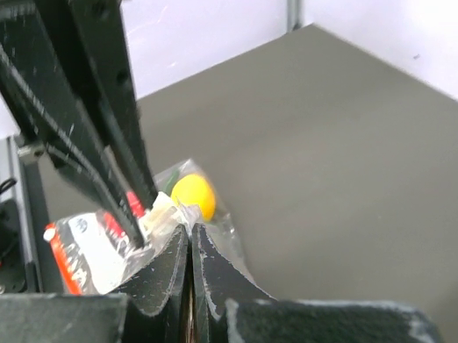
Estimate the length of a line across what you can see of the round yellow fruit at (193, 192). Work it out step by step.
Physical size ≈ 6.6 cm
Opposite edges: (176, 182), (215, 205)
Size in the image = √((215 − 176)² + (205 − 182)²) = 45 px
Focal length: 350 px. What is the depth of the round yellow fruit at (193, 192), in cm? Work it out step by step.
Distance from the camera = focal length × physical size / size in the image = 350 × 6.6 / 45 = 51.3 cm
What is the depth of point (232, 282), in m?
0.09
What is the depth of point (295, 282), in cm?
43.1
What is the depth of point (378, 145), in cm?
54.7
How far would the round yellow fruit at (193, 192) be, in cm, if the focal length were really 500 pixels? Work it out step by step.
Distance from the camera = focal length × physical size / size in the image = 500 × 6.6 / 45 = 73.3 cm
